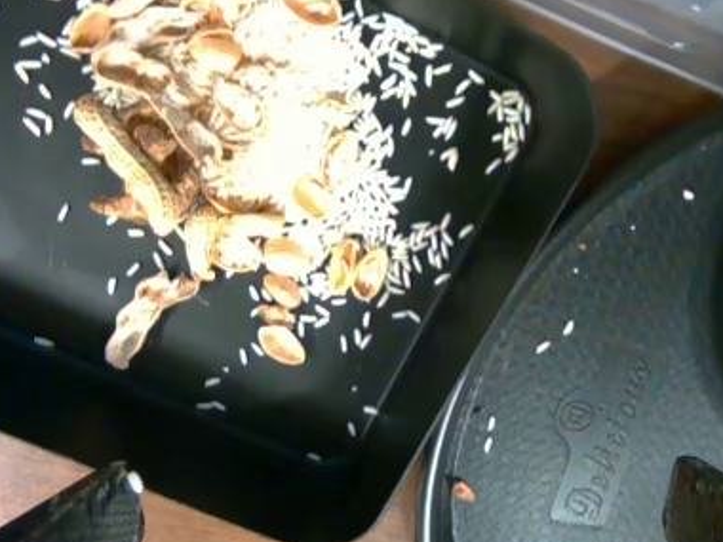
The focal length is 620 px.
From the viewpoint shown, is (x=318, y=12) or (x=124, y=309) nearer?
(x=318, y=12)

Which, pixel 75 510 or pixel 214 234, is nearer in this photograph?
pixel 75 510

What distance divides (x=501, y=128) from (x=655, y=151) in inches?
2.19

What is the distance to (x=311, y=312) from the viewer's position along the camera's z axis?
0.772 feet

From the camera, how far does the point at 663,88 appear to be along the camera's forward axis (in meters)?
0.212

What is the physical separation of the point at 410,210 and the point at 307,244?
0.129 feet

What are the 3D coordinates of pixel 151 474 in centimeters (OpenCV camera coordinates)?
(-7.2, 7.0, 21.8)

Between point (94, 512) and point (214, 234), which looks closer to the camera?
point (94, 512)

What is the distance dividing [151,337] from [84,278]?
3.2 centimetres

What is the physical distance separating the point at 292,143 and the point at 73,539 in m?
0.153

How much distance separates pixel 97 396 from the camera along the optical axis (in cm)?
23.6

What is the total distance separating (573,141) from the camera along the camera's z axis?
19.2cm

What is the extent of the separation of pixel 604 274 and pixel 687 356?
50 millimetres

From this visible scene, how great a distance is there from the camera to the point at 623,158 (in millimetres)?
220

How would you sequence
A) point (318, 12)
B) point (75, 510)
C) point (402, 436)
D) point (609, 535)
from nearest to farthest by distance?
point (75, 510), point (318, 12), point (402, 436), point (609, 535)

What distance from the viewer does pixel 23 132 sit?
0.218 metres

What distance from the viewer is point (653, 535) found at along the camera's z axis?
10.09 inches

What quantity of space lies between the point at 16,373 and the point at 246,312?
8.3 cm

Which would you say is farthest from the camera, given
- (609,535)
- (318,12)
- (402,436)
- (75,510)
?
(609,535)

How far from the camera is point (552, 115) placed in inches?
8.15

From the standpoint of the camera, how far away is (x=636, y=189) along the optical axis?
0.716ft

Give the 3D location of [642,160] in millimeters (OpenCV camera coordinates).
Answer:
(100, -40, 214)

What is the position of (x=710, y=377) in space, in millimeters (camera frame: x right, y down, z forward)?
(140, 43, 236)
